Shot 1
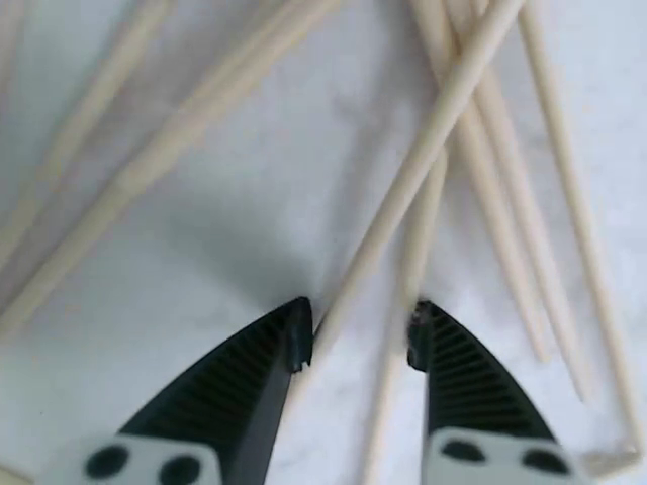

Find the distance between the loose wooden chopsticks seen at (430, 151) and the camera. 109 millimeters.
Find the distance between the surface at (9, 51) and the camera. 104 millimeters.
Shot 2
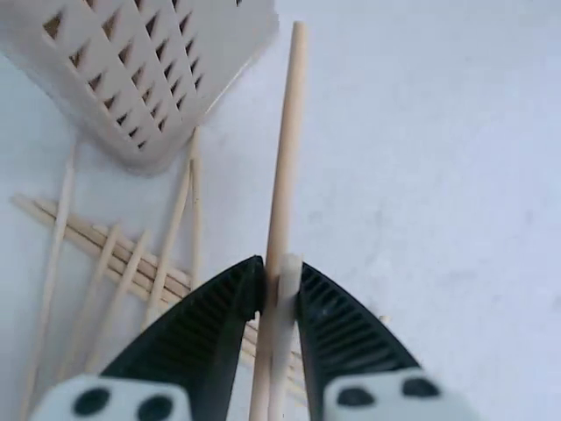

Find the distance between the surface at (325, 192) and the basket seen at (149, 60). 121 millimeters.
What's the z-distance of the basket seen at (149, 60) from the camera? 173 millimeters.
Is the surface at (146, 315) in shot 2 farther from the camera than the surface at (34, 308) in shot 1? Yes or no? Yes.
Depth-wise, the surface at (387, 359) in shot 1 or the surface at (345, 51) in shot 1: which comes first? The surface at (345, 51) in shot 1.
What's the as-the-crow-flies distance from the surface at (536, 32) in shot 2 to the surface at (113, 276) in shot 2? 318 millimeters.
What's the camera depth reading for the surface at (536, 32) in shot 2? 272 millimeters.
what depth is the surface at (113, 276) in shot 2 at 225 millimeters.
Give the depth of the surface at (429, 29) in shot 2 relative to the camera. 267 millimeters.
